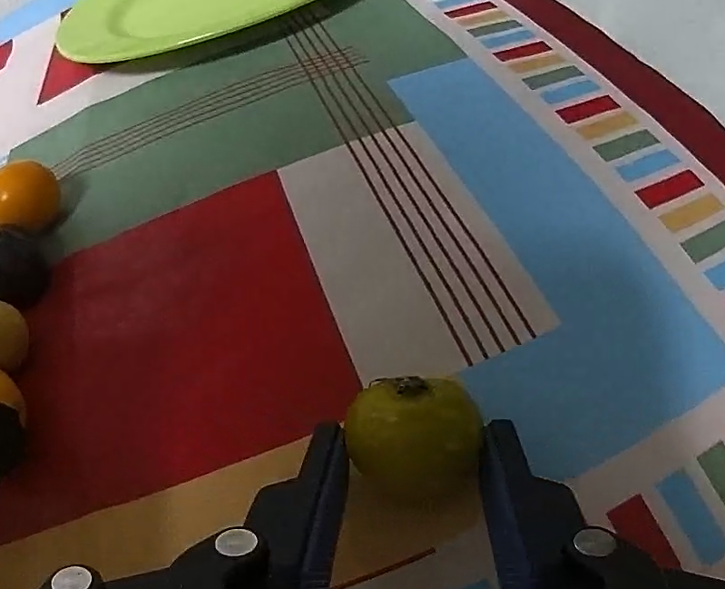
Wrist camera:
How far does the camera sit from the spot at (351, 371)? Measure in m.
0.145 m
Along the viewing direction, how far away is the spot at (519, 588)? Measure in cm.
7.4 cm
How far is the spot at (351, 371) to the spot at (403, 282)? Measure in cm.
3.1 cm
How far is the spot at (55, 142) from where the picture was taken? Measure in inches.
9.6 in
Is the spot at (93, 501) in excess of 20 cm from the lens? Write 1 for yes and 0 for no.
0
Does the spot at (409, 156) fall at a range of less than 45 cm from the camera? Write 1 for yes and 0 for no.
1
